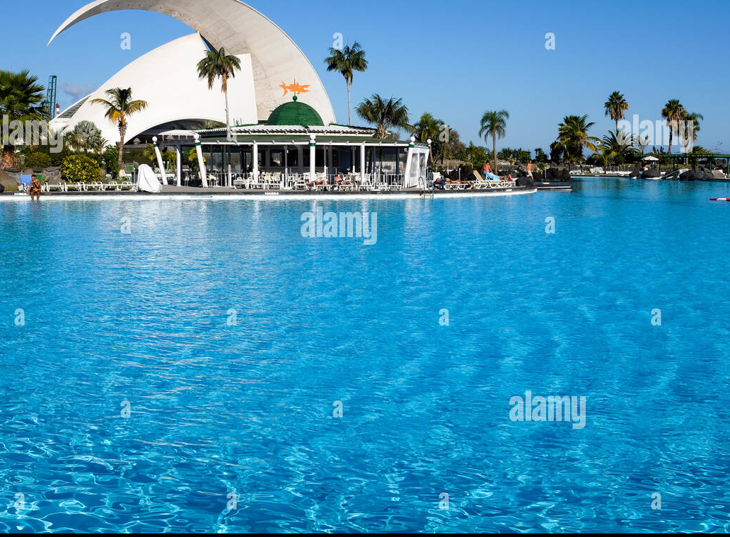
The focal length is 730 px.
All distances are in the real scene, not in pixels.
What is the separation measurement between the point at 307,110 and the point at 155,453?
45.5 m

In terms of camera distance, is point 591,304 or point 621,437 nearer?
point 621,437

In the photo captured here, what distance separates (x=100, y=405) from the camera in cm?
764

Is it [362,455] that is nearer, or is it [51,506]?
[51,506]

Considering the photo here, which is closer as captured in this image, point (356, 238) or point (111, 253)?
point (111, 253)

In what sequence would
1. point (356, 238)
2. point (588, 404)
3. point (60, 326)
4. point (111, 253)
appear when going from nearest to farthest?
point (588, 404)
point (60, 326)
point (111, 253)
point (356, 238)

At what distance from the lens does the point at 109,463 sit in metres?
6.30

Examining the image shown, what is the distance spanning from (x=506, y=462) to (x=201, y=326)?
561 cm

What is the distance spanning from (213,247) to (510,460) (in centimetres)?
1341

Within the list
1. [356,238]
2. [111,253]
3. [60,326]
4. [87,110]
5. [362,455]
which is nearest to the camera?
[362,455]

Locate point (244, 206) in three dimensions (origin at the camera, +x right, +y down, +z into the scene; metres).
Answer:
(-5.28, -2.73, 31.62)

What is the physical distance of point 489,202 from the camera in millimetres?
36520

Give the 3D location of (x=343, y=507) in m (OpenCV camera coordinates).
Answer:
(-0.17, 1.87, 5.72)

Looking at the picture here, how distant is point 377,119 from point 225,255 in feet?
138

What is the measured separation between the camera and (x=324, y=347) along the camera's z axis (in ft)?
32.7

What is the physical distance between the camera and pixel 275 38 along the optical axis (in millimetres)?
69323

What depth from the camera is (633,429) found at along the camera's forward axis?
7310mm

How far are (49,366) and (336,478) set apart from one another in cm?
461

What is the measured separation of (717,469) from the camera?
6.44m

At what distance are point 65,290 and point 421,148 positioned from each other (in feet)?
110

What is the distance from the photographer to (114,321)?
10982 mm

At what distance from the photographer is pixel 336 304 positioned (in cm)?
1259

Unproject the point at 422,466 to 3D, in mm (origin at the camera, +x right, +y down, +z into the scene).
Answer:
(504, 1739, 6433)
